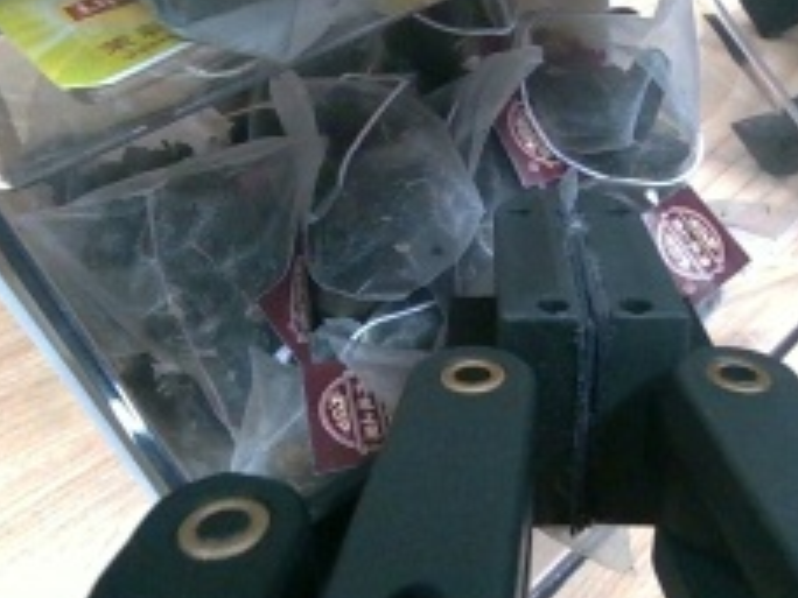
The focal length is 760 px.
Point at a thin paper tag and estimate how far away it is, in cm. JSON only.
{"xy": [705, 257], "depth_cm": 15.1}
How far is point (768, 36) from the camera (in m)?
0.313
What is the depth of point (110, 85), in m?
0.081
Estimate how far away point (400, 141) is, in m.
0.137
